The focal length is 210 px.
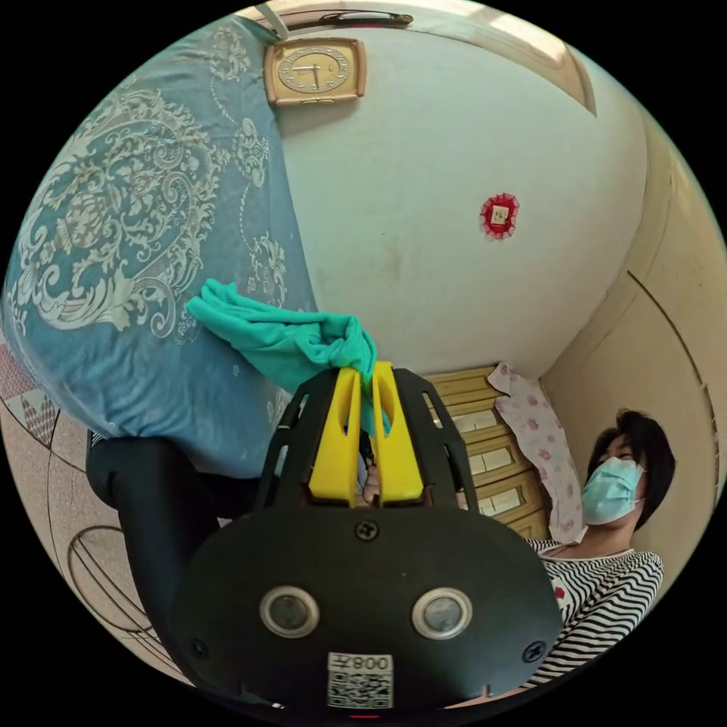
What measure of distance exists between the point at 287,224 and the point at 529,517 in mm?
2495

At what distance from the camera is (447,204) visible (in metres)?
0.810

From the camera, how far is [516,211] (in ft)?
2.596

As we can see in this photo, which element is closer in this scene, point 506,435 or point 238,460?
point 238,460

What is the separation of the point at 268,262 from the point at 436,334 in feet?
4.357

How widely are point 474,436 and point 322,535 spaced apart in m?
1.915

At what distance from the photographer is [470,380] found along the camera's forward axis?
6.284 ft

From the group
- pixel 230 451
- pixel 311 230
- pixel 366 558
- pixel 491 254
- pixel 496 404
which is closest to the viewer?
pixel 366 558

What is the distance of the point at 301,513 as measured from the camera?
0.050m

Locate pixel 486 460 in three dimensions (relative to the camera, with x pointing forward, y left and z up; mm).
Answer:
(1501, -1014, -758)

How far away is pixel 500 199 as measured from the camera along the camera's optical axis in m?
0.753

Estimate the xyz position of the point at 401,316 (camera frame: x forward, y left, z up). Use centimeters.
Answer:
(141.5, -25.1, 35.7)

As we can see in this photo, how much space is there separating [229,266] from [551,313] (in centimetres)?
225.8

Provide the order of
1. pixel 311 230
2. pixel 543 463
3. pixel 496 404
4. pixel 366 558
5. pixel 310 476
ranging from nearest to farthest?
pixel 366 558
pixel 310 476
pixel 311 230
pixel 543 463
pixel 496 404

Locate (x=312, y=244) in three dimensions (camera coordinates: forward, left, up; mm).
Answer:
(940, 265, 622)

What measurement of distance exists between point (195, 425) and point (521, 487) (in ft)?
6.903

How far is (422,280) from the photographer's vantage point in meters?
1.183

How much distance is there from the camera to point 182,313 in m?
0.238

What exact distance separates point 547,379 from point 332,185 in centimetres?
332.3

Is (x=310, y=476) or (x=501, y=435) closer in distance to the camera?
(x=310, y=476)

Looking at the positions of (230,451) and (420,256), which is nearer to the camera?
(230,451)

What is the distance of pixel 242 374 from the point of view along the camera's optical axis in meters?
0.400

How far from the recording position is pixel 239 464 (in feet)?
1.166
